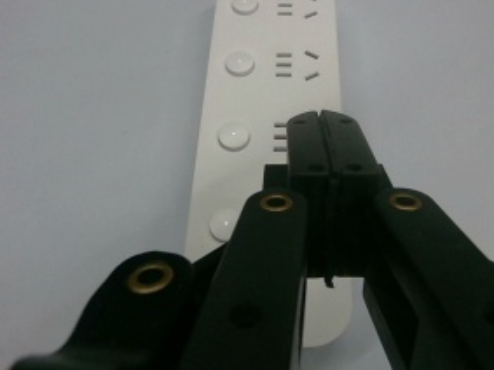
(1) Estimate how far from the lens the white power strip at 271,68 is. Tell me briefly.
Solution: I'd say 196 mm.
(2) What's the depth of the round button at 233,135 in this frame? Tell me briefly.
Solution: I'd estimate 177 mm.
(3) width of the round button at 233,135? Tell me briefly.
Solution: About 14 mm.
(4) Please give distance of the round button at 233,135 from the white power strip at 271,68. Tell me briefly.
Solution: Estimated: 44 mm.
